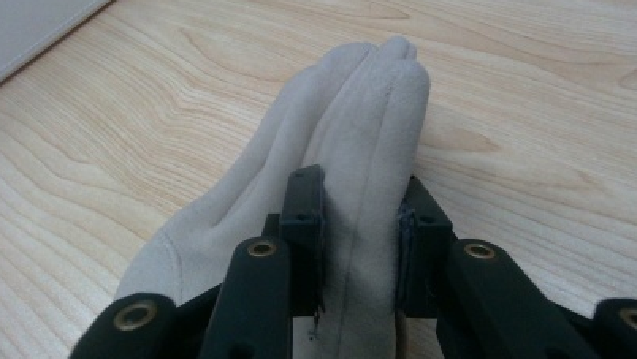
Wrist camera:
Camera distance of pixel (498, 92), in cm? Approx. 15.1 cm.
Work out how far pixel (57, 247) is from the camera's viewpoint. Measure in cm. Approx. 14.3 cm.
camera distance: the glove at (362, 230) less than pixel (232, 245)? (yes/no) Yes.
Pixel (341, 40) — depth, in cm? Approx. 18.4 cm.
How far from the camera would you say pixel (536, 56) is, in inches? Approx. 6.2 in.
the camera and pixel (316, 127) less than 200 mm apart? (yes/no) Yes.
